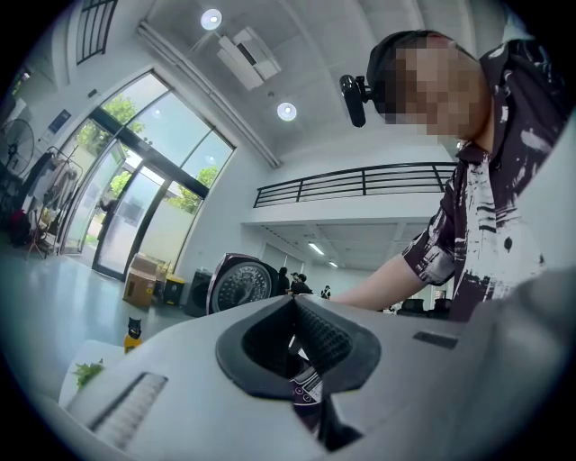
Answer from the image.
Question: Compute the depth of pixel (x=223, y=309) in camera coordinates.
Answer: The camera is 37.3 centimeters from pixel (x=223, y=309).

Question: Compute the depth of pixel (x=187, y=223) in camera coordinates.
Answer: The camera is 282.8 centimeters from pixel (x=187, y=223).

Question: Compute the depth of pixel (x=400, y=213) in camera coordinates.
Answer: The camera is 185.5 centimeters from pixel (x=400, y=213).

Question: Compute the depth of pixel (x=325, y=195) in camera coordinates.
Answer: The camera is 303.6 centimeters from pixel (x=325, y=195).

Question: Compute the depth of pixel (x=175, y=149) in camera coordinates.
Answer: The camera is 242.3 centimeters from pixel (x=175, y=149).

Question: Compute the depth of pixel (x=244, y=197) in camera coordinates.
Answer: The camera is 390.6 centimeters from pixel (x=244, y=197).

